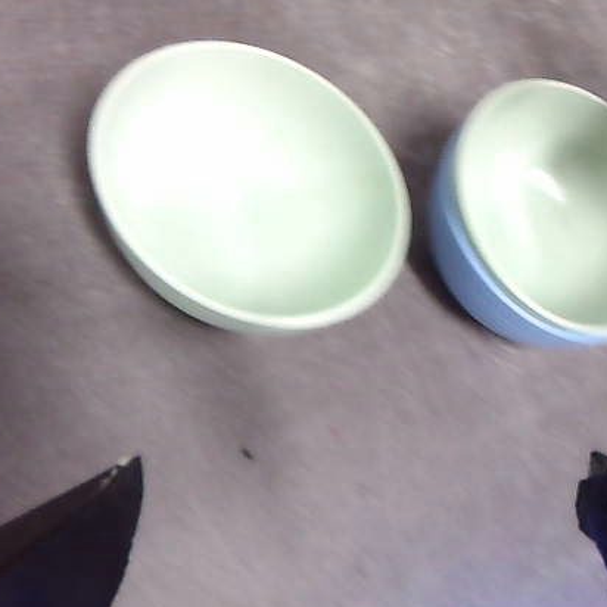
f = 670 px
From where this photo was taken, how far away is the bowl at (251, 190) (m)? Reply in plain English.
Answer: The distance from the camera to the bowl at (251, 190) comes out to 0.346 metres.
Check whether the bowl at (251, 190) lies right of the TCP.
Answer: No.
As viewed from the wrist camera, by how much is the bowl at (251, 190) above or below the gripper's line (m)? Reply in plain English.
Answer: For the arm to point straight at the bowl at (251, 190), its up/down shift in the gripper's own frame is 0.024 metres up.
